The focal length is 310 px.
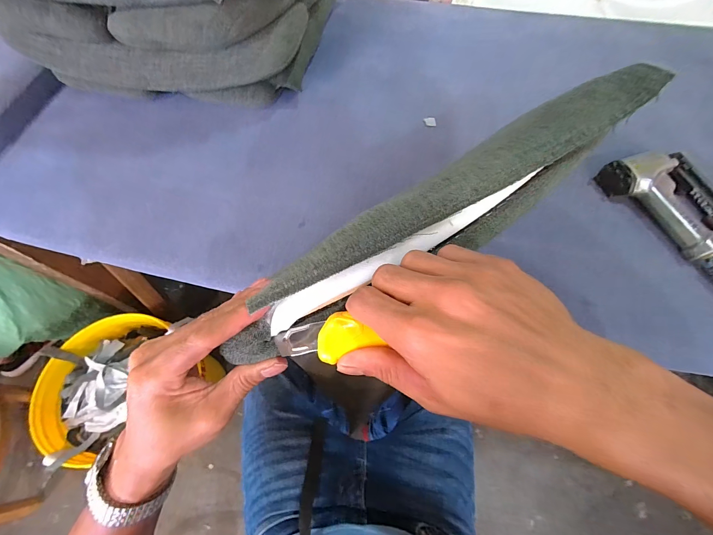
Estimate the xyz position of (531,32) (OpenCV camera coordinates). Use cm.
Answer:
(39.2, -52.6, 69.5)

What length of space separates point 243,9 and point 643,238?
2.017 feet

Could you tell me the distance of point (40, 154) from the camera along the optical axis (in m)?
0.497

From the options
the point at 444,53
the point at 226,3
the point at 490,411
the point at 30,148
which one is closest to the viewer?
the point at 490,411

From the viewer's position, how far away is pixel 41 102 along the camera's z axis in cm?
53.3

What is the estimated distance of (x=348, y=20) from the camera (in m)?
0.677

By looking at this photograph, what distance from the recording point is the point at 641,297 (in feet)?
1.359

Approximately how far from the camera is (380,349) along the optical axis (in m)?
0.183

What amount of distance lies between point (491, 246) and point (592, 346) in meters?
0.333

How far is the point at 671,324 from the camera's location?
1.330 ft

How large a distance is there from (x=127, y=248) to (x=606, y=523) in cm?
131.1

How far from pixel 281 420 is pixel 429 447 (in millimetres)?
264

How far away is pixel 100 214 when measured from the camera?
451 mm

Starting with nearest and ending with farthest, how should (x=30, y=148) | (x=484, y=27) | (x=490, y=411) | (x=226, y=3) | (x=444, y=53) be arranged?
(x=490, y=411) < (x=226, y=3) < (x=30, y=148) < (x=444, y=53) < (x=484, y=27)

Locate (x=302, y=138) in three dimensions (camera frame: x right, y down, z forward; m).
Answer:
(-0.089, -0.211, 0.509)

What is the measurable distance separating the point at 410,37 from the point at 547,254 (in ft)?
1.777

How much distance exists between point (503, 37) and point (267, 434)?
929mm

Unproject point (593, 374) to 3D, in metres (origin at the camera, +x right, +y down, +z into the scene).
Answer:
(0.106, 0.048, 0.139)

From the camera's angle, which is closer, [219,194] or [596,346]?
[596,346]

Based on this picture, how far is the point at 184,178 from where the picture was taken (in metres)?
0.473

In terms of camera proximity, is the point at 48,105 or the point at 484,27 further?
the point at 484,27

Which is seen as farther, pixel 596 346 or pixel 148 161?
pixel 148 161

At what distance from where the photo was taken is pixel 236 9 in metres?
0.381
